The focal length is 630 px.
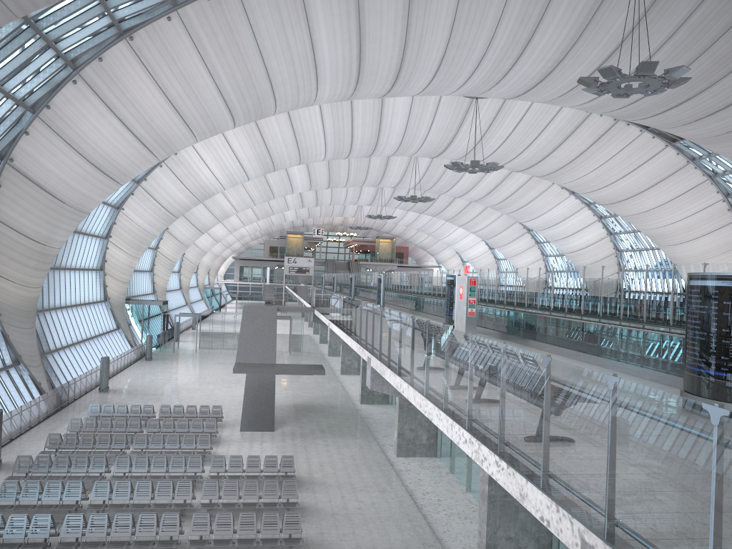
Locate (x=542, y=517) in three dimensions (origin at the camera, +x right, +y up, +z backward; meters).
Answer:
(1.39, -1.90, -4.97)

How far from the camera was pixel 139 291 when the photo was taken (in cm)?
5703

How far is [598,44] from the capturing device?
1132 inches

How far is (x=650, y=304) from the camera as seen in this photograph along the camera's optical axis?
14216 mm

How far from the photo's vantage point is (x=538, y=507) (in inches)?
199

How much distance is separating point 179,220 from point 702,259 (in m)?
47.3

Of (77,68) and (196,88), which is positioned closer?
(77,68)

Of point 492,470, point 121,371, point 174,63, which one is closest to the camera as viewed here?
point 492,470

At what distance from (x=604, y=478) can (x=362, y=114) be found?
137ft

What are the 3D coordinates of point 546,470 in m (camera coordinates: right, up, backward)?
(1.40, -1.52, -4.91)

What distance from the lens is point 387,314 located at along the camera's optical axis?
1195 cm

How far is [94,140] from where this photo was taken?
86.5 ft

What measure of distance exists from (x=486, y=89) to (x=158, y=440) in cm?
2383

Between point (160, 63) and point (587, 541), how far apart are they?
24.9 m

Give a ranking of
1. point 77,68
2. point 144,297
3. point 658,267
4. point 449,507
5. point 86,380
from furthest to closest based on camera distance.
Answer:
point 144,297, point 86,380, point 77,68, point 449,507, point 658,267

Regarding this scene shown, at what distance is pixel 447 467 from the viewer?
22.9 m

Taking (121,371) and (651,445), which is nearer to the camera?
(651,445)

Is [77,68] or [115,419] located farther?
[115,419]

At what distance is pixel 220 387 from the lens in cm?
3634

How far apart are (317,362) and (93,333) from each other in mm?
16191

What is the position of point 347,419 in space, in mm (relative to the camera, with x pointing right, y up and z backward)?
(-885, -6763, -29616)

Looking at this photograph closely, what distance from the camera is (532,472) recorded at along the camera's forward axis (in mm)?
5177

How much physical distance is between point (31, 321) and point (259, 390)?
11056 mm
